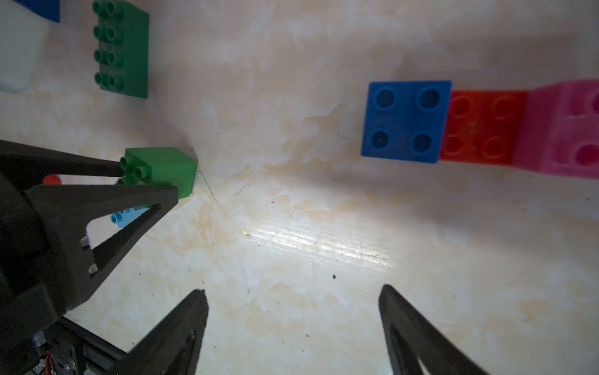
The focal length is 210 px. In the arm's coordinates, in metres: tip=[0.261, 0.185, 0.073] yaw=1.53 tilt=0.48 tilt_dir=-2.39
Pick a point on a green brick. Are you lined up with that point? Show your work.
Green brick: at (121, 30)
Where the gripper would land: (324, 243)
Gap right in the image ≈ -0.160 m
Gap up in the image ≈ 0.150 m
Image right, in the arm's axes = (cos(yaw), sin(yaw)) = (cos(1.53), sin(1.53)) = (0.041, 0.999)
Image up, in the arm's axes = (-sin(yaw), cos(yaw)) = (-0.999, 0.041)
Move = gap right · image right + gap up · image up = -0.160 · (0.041, 0.999) + 0.150 · (-0.999, 0.041) = (-0.156, -0.154) m
New position = tip + move = (0.261, 0.185) + (-0.156, -0.154) = (0.105, 0.031) m
Length of the move = √((-0.156)² + (-0.154)²) = 0.219 m
Lined up (within 0.02 m)? 0.219 ≥ 0.02, so no
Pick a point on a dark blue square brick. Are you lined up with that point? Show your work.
Dark blue square brick: at (406, 107)
Where the gripper would land: (324, 243)
Gap right in the image ≈ 0.043 m
Gap up in the image ≈ 0.081 m
Image right, in the arm's axes = (cos(yaw), sin(yaw)) = (cos(1.53), sin(1.53)) = (0.041, 0.999)
Image up, in the arm's axes = (-sin(yaw), cos(yaw)) = (-0.999, 0.041)
Move = gap right · image right + gap up · image up = 0.043 · (0.041, 0.999) + 0.081 · (-0.999, 0.041) = (-0.079, 0.046) m
New position = tip + move = (0.261, 0.185) + (-0.079, 0.046) = (0.182, 0.231) m
Length of the move = √((-0.079)² + 0.046²) = 0.091 m
Lined up (within 0.02 m)? 0.091 ≥ 0.02, so no
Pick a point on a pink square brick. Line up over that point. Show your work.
Pink square brick: at (541, 139)
Where the gripper would land: (324, 243)
Gap right in the image ≈ 0.091 m
Gap up in the image ≈ 0.068 m
Image right, in the arm's axes = (cos(yaw), sin(yaw)) = (cos(1.53), sin(1.53)) = (0.041, 0.999)
Image up, in the arm's axes = (-sin(yaw), cos(yaw)) = (-0.999, 0.041)
Move = gap right · image right + gap up · image up = 0.091 · (0.041, 0.999) + 0.068 · (-0.999, 0.041) = (-0.064, 0.094) m
New position = tip + move = (0.261, 0.185) + (-0.064, 0.094) = (0.197, 0.279) m
Length of the move = √((-0.064)² + 0.094²) = 0.114 m
Already lined up (within 0.02 m)? 0.114 ≥ 0.02, so no
